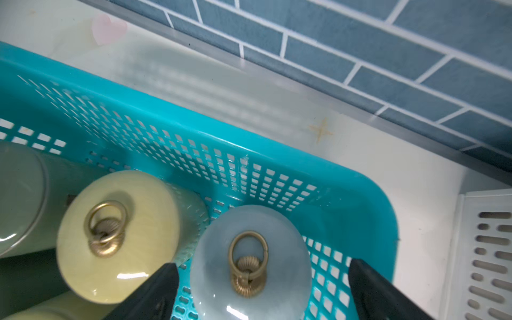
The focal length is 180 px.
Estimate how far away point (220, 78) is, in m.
0.262
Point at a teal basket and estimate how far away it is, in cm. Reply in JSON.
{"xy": [70, 114], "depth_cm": 16.8}
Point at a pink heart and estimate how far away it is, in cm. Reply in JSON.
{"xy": [109, 30], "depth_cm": 28.0}
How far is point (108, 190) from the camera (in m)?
0.127
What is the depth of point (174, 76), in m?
0.261
